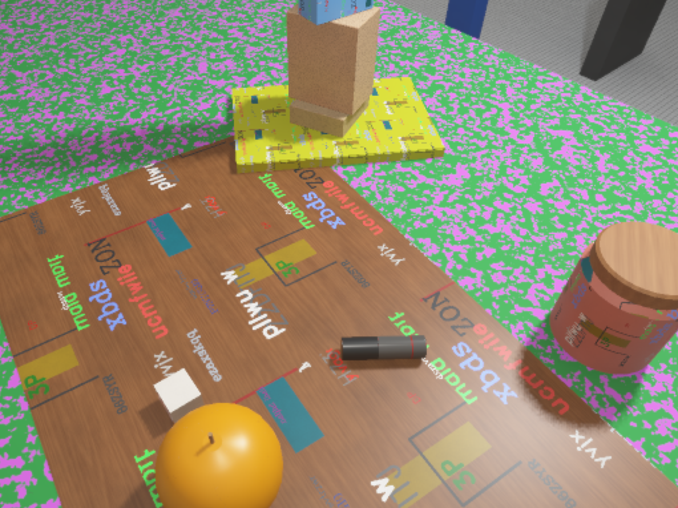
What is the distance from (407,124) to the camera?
2.082 ft

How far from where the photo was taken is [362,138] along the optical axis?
24.07 inches

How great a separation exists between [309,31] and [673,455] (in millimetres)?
482

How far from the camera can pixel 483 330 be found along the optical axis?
1.477 ft

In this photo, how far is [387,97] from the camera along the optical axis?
673 millimetres

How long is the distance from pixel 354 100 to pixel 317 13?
0.324ft

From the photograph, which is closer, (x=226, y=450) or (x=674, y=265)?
(x=226, y=450)

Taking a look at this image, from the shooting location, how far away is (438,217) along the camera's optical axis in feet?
1.786

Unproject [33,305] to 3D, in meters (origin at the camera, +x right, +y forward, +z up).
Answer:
(-0.261, 0.446, -0.044)

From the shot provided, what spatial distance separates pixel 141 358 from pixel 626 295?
354 mm

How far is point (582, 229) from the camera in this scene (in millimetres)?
541

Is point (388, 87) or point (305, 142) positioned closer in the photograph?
point (305, 142)

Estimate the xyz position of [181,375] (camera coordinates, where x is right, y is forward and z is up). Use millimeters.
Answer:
(-114, 384, -88)

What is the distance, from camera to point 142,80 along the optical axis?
0.708 metres

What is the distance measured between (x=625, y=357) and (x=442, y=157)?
0.293m

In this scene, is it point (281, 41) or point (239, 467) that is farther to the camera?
point (281, 41)

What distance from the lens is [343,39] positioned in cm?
54.5
